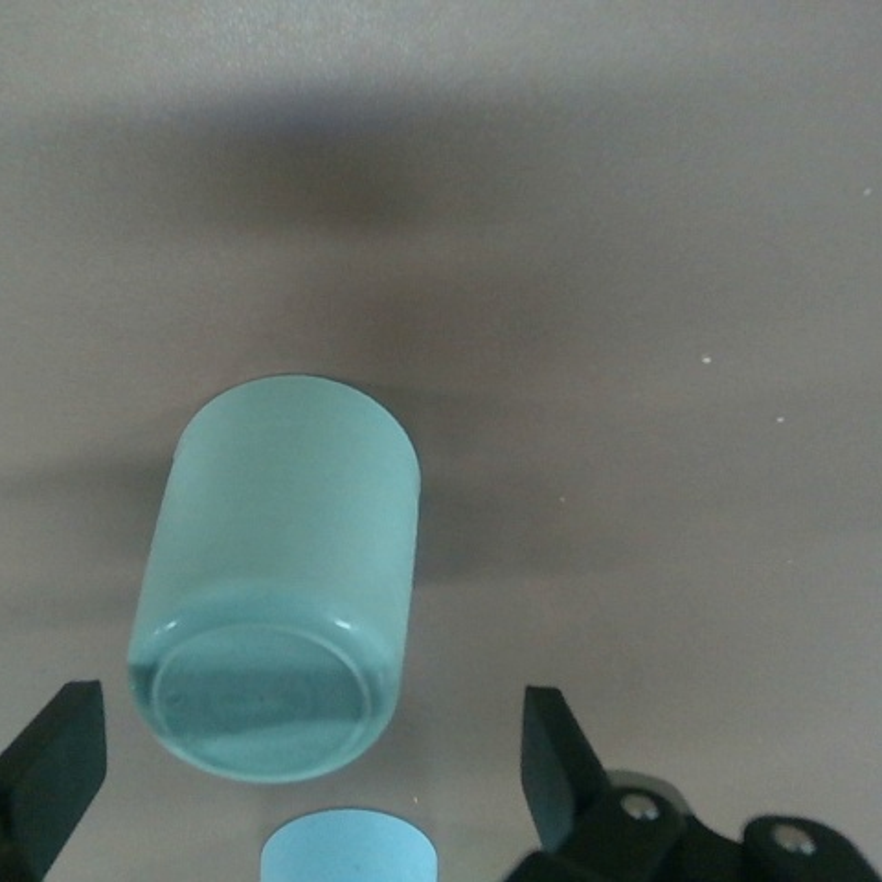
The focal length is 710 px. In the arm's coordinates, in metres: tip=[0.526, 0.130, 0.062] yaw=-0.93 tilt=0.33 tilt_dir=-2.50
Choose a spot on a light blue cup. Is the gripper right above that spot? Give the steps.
Light blue cup: at (272, 616)
Spot straight below the gripper: (321, 702)
Error right in the picture ≈ -0.006 m
Error up in the picture ≈ 0.038 m
Picture right, in the arm's axes = (cos(yaw), sin(yaw)) = (cos(-0.93), sin(-0.93)) = (0.598, -0.802)
Picture up, in the arm's axes = (-sin(yaw), cos(yaw)) = (0.802, 0.598)
Move = error right × picture right + error up × picture up = -0.006 × (0.598, -0.802) + 0.038 × (0.802, 0.598) = (0.027, 0.028) m
Target = tip + move = (0.526, 0.130) + (0.027, 0.028) = (0.553, 0.158) m
Length of the move = √(0.027² + 0.028²) = 0.039 m
Lined up (within 0.02 m)? 0.039 ≥ 0.02, so no
